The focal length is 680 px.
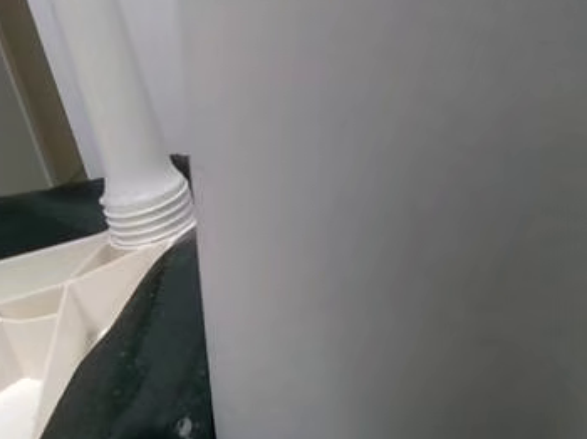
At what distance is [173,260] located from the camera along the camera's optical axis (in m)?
0.078

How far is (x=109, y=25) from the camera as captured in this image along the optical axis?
421mm

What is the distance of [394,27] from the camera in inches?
1.82

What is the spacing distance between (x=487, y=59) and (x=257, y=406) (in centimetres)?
3.3

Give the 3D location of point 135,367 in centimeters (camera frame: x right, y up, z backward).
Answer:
(-1.4, -1.3, -6.3)

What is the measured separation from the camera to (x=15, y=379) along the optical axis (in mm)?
297

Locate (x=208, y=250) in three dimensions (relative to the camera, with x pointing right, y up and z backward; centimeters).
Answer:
(-0.7, -0.2, -5.6)

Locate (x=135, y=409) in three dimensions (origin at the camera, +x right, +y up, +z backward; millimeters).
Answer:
(-13, -16, -60)

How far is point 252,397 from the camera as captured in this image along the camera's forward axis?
57mm

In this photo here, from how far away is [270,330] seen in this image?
2.13 inches

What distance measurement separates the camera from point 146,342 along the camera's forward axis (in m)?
0.066

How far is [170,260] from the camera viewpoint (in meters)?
0.080

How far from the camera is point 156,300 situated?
0.231 feet

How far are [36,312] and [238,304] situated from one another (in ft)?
0.924

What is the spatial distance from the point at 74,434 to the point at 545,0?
51 mm
